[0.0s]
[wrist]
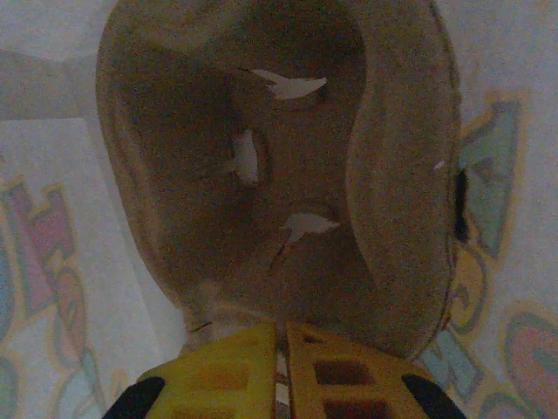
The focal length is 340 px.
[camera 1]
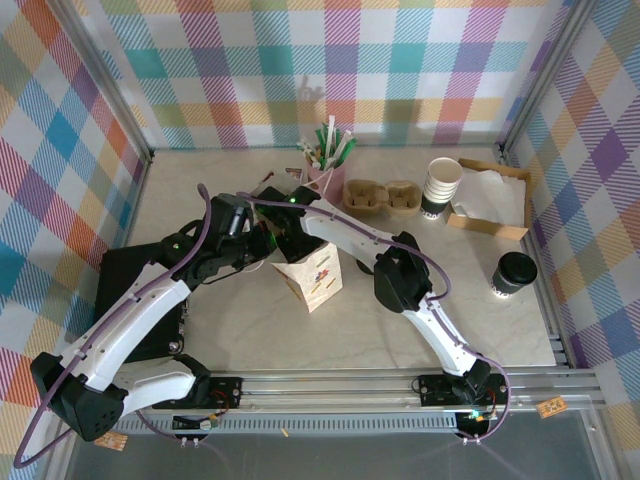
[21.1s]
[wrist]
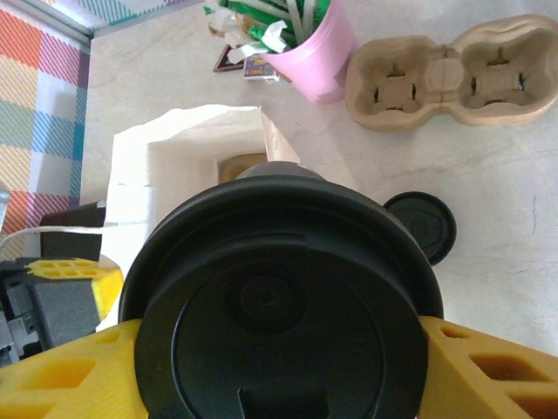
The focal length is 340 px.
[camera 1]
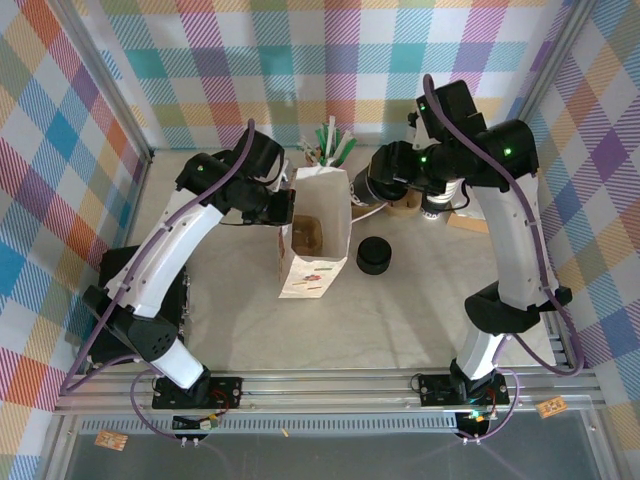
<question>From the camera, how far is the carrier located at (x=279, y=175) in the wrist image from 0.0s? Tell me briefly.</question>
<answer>Roughly 5.6 in from the viewpoint.</answer>
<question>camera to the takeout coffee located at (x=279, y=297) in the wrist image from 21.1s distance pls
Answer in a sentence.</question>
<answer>That's 3.0 in.</answer>
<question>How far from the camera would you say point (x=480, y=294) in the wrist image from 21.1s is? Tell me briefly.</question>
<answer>Approximately 15.9 in.</answer>
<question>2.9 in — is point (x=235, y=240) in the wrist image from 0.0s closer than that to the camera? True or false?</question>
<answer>False.</answer>
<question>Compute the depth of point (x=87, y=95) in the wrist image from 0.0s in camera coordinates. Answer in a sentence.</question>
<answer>That's 4.9 in.</answer>
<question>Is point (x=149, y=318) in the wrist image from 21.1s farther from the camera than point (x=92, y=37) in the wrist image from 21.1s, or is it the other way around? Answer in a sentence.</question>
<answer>Point (x=92, y=37) in the wrist image from 21.1s is the farther one.</answer>
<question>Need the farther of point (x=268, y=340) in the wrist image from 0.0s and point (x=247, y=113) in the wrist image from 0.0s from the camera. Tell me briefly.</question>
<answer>Farther: point (x=247, y=113) in the wrist image from 0.0s</answer>
